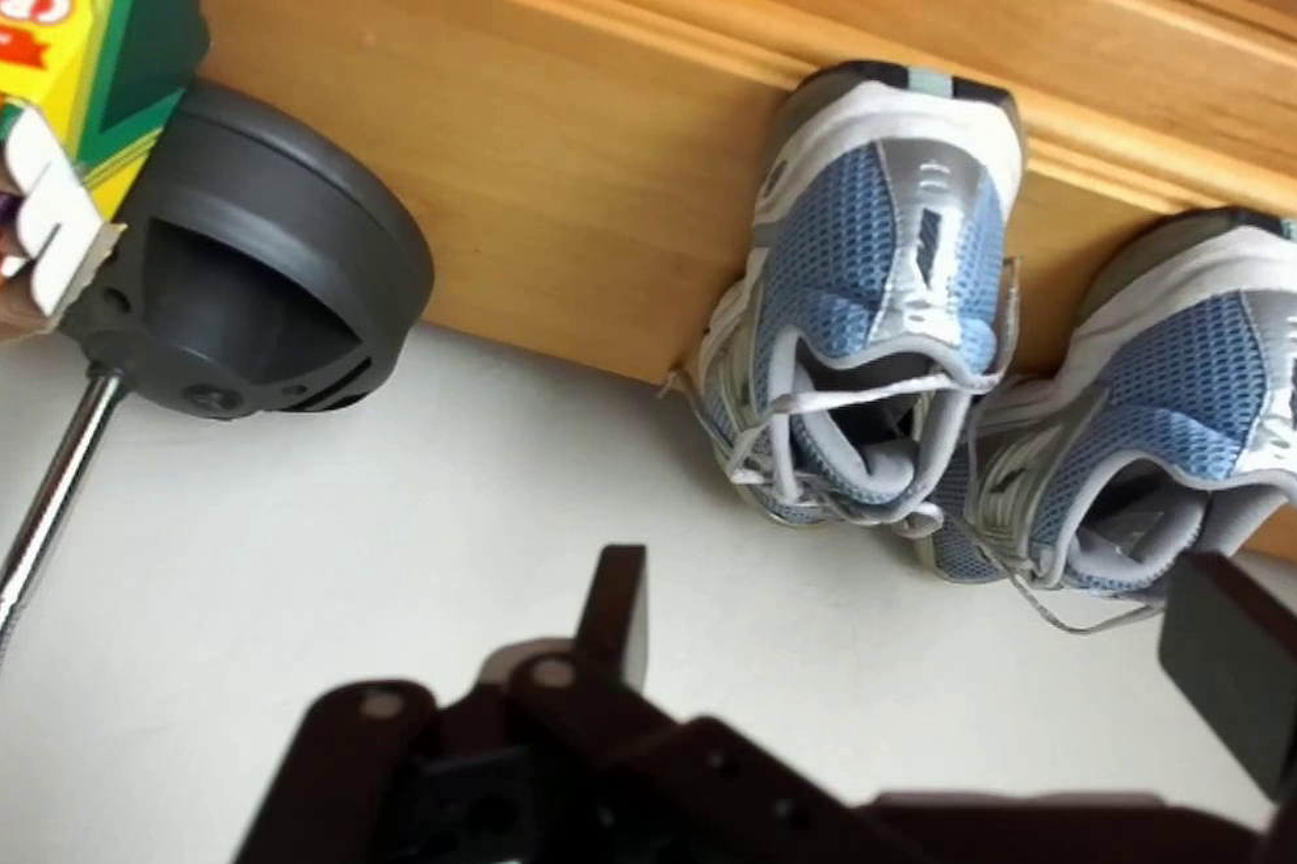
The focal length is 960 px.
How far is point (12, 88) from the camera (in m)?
0.257
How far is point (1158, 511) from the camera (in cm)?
35.9
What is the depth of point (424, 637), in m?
0.460
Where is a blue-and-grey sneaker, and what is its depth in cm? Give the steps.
Pixel: (1141, 454)
Endpoints: (1110, 595), (1178, 216)
Span in the image = √((1178 - 1110)² + (595 - 216)²) = 385 px
Actual span ≈ 13.6 cm
Depth = focal length · actual span / span in the image = 960 · 13.6 / 385 = 33.9 cm
